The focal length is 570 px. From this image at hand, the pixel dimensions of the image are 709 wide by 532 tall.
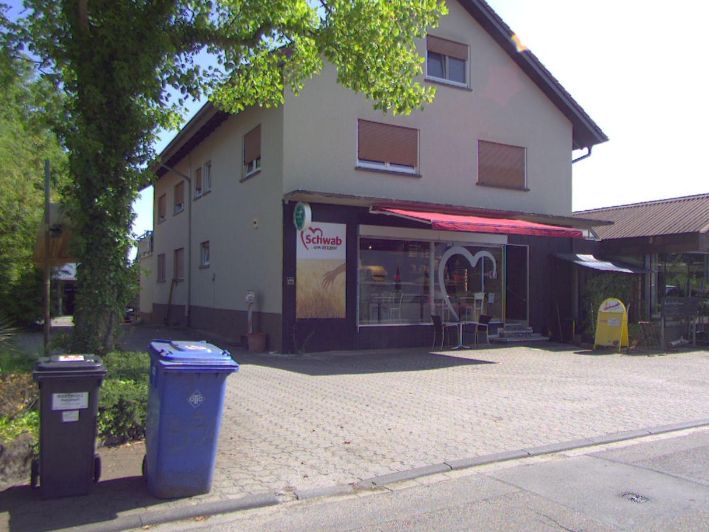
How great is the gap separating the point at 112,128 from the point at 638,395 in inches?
327

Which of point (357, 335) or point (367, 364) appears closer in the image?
point (367, 364)

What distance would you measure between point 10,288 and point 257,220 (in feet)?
27.6

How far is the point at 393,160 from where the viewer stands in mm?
15612

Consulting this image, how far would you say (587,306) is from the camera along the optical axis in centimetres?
1666

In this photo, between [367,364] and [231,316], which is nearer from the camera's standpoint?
[367,364]

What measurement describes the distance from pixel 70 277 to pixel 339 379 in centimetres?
451

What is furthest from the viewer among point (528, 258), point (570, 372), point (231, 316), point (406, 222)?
point (528, 258)

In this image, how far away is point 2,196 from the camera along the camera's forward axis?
58.4ft

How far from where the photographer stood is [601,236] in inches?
750

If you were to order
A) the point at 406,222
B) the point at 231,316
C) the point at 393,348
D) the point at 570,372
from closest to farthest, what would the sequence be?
the point at 570,372, the point at 393,348, the point at 406,222, the point at 231,316

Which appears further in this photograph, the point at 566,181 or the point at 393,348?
the point at 566,181

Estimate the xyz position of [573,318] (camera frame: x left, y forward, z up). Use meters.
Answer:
(-7.04, 18.67, -1.63)

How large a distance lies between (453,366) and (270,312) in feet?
15.7

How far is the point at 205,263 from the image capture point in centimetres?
1918

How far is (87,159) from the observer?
6.93 m

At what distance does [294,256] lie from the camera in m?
13.8

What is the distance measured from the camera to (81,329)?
6922mm

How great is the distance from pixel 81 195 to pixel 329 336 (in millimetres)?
8140

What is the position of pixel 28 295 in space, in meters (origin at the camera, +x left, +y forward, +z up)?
(10.11, 17.48, -0.87)

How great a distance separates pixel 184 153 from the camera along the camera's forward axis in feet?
72.2

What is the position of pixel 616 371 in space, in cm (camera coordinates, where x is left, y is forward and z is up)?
(-512, 1133, -199)

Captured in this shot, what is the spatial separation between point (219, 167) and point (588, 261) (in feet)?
37.5
